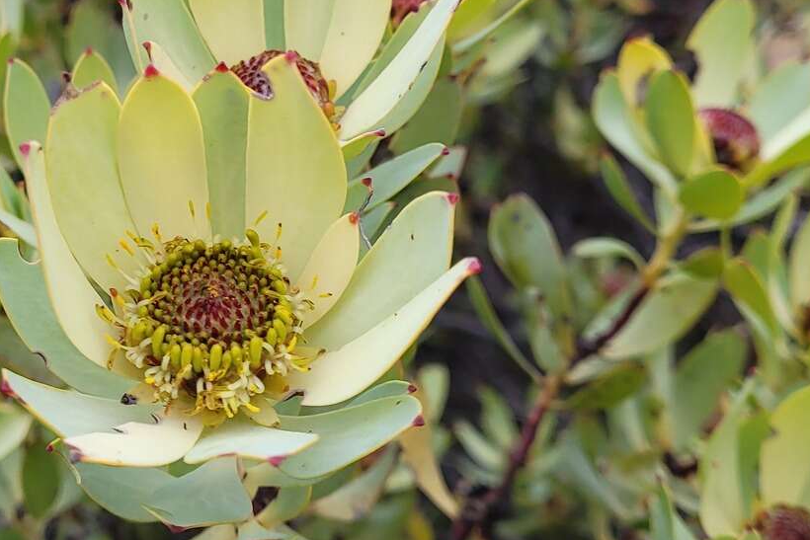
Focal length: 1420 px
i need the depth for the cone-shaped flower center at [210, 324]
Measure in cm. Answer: I'd say 16.2 cm.
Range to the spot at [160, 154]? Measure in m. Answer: Estimated at 0.163 m.
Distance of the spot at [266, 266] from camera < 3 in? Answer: No.
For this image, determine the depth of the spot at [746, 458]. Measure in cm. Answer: Looks like 21.1 cm.
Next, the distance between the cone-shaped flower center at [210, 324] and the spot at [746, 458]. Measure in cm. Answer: They're about 9.7 cm apart.
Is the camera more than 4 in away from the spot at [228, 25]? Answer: Yes.
